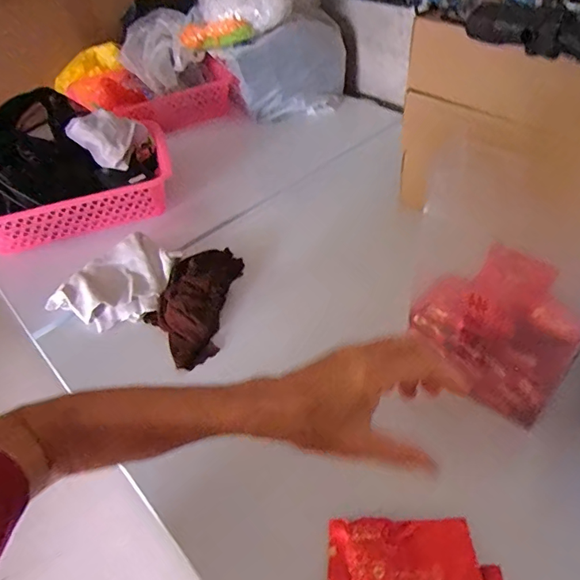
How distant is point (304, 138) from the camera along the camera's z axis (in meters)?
0.95

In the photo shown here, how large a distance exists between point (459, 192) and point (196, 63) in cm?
64.9

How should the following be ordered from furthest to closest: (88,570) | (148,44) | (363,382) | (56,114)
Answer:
1. (148,44)
2. (56,114)
3. (88,570)
4. (363,382)

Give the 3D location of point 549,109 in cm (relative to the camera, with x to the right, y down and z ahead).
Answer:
(27.7, -19.3, 49.6)

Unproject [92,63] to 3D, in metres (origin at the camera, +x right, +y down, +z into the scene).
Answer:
(-0.423, -0.487, 0.996)

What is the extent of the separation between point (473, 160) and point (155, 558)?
590 mm

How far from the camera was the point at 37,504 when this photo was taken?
45.8 cm

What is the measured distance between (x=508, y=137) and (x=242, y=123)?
1.815 ft

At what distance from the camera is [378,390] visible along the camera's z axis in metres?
0.30

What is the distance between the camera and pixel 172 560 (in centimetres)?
51.1

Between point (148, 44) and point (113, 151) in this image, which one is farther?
point (148, 44)

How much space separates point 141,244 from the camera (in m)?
0.66

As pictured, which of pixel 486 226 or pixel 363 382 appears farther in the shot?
pixel 486 226

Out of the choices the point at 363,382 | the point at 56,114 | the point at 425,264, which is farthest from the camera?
the point at 56,114

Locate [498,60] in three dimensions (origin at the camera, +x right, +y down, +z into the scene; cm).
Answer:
(23.0, -25.3, 51.3)

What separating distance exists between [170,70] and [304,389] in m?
0.92

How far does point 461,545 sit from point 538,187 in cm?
38.3

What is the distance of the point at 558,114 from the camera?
49.1 centimetres

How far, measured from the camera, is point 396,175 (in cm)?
66.2

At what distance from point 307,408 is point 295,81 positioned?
30.32 inches

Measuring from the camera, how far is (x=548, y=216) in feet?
1.70

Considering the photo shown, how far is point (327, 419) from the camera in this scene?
0.30 meters
